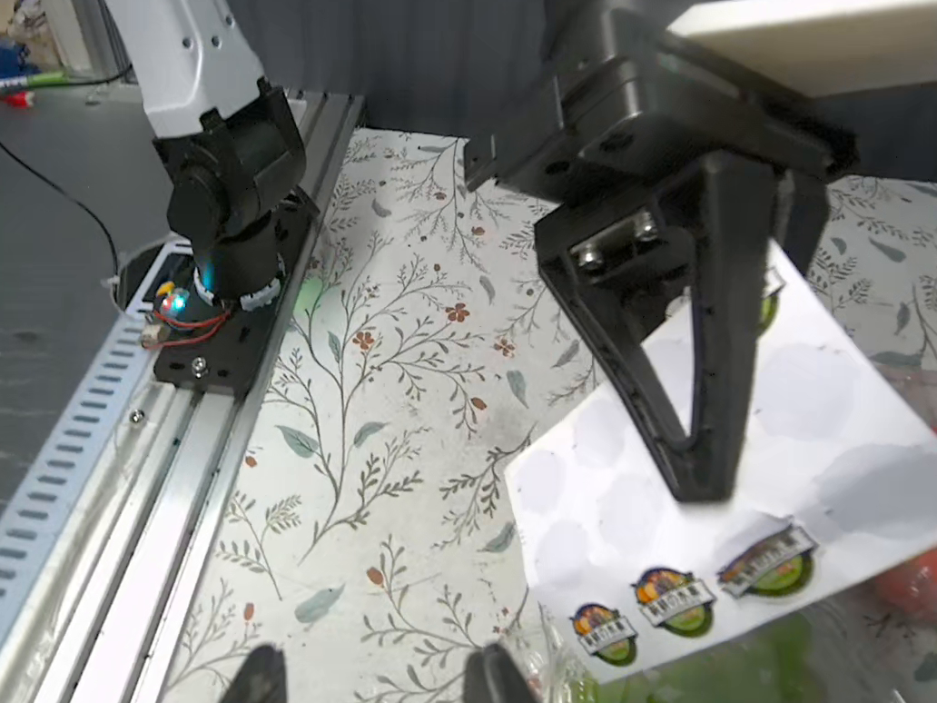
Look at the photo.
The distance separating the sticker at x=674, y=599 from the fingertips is 9.6cm.
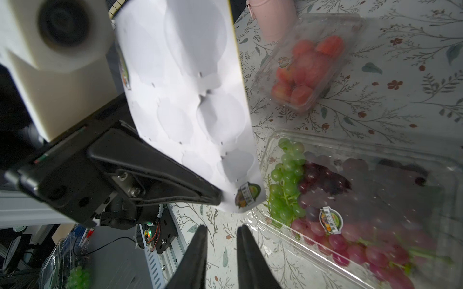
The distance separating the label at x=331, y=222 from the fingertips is 13.6cm.
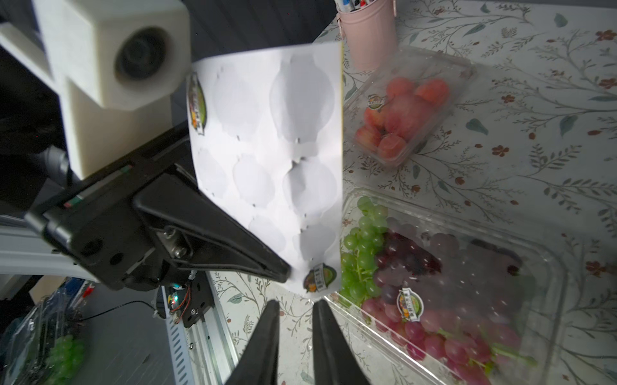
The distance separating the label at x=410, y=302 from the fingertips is 14.2cm.
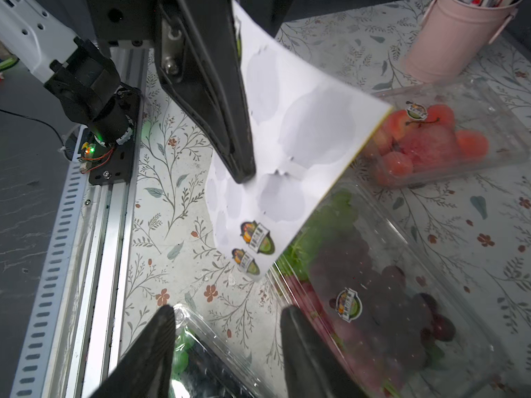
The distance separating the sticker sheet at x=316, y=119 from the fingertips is 7.8cm.
